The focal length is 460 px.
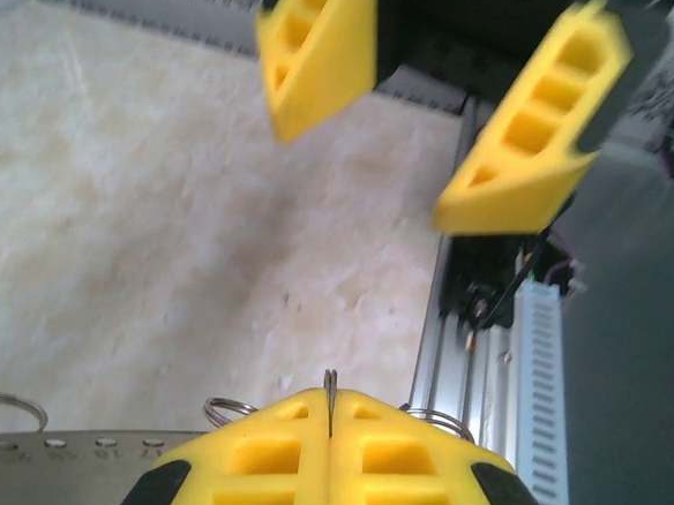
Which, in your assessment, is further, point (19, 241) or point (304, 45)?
point (19, 241)

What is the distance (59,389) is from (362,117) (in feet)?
1.558

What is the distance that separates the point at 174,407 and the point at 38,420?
0.312ft

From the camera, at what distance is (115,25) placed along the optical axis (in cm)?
68.7

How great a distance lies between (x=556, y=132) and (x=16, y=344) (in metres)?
0.406

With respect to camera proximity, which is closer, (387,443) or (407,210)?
(387,443)

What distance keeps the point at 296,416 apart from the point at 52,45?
75.0 centimetres

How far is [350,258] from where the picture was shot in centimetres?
46.0

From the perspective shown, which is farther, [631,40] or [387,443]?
[631,40]

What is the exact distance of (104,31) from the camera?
671 millimetres

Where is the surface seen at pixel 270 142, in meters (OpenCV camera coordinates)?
(-0.082, -0.136, 0.558)

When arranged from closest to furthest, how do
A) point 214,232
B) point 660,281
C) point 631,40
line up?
point 631,40, point 214,232, point 660,281

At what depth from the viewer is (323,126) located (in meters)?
0.596

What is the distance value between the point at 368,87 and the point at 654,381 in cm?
41.2

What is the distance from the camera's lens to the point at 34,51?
61.1cm

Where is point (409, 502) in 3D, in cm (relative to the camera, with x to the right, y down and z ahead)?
(1.0, 3.3, 6.1)

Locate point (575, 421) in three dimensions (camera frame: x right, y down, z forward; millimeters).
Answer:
(200, 142, 383)

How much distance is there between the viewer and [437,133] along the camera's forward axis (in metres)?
0.622

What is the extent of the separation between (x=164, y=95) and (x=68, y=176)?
18.2cm

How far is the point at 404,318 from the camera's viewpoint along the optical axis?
424 mm

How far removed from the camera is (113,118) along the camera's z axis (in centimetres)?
54.6

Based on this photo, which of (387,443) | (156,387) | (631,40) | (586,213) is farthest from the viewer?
(586,213)

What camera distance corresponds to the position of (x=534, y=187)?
0.112 meters
